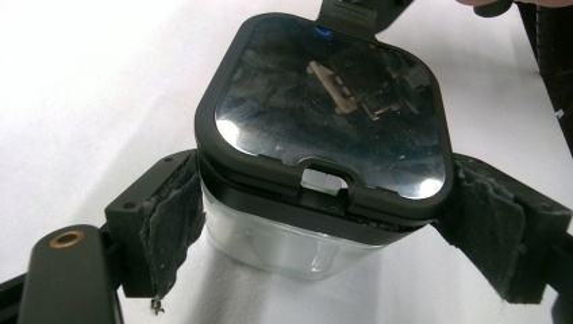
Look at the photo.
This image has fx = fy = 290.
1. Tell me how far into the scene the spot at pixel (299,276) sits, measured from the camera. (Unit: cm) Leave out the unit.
14.4
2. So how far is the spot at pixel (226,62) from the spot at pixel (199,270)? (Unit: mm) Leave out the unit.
101
